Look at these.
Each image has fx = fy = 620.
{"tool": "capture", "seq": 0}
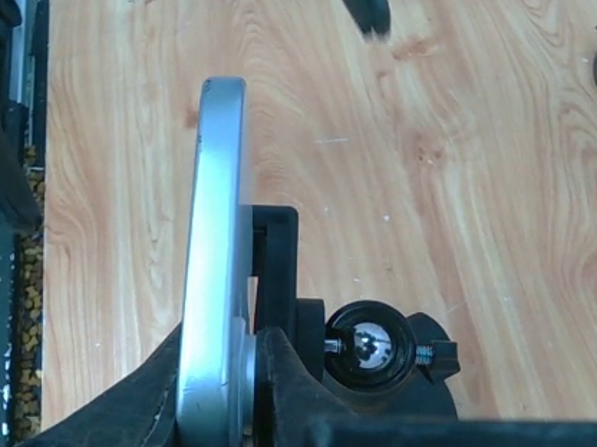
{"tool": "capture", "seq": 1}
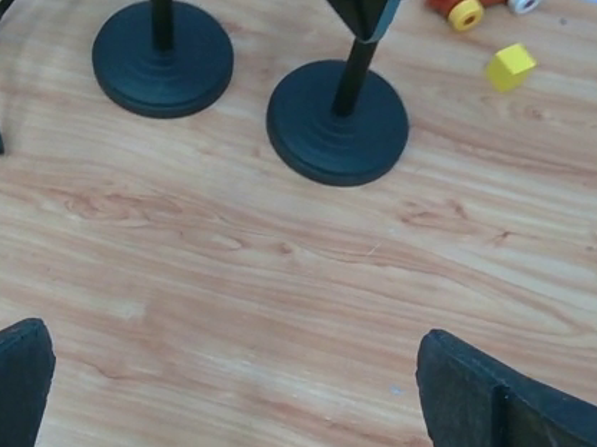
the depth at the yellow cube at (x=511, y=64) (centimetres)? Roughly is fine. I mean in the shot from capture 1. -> 53 cm
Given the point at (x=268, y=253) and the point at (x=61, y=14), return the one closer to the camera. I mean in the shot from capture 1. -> The point at (x=268, y=253)
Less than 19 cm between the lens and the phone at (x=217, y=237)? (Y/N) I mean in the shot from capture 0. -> Y
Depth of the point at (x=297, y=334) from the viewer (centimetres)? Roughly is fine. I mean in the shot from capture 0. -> 15 cm
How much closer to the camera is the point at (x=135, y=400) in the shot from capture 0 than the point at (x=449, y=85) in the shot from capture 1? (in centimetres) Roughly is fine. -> 45 cm
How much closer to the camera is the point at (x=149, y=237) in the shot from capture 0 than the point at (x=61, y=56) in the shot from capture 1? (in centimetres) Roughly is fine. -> 7 cm
